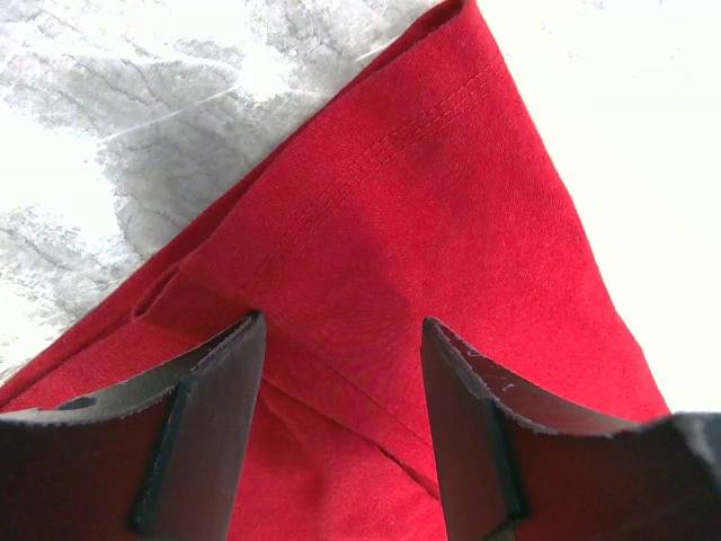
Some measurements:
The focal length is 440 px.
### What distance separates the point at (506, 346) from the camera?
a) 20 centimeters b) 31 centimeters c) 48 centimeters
a)

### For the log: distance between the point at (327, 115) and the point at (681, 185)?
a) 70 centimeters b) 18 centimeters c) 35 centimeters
b)

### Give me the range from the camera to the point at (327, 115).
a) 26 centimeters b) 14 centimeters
b)

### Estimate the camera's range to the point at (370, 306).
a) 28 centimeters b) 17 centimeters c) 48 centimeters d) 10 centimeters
b)

